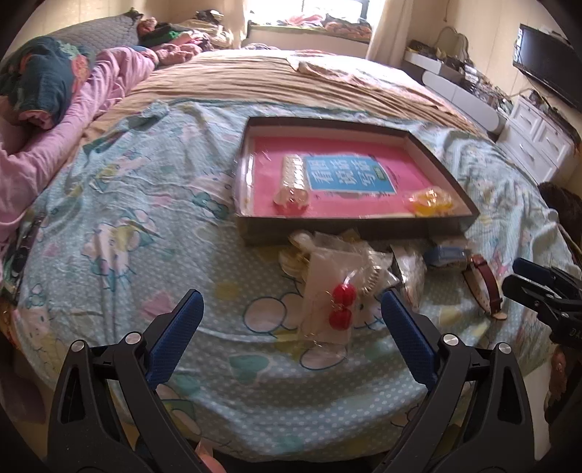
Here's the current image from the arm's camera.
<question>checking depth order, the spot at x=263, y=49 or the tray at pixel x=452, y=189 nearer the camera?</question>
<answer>tray at pixel x=452, y=189</answer>
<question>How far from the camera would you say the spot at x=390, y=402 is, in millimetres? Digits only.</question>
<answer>122</answer>
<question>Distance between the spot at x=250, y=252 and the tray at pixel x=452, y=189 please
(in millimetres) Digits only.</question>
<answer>299</answer>
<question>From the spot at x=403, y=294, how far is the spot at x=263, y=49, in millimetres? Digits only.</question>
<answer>2568</answer>
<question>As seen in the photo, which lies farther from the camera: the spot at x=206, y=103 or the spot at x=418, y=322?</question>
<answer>spot at x=206, y=103</answer>
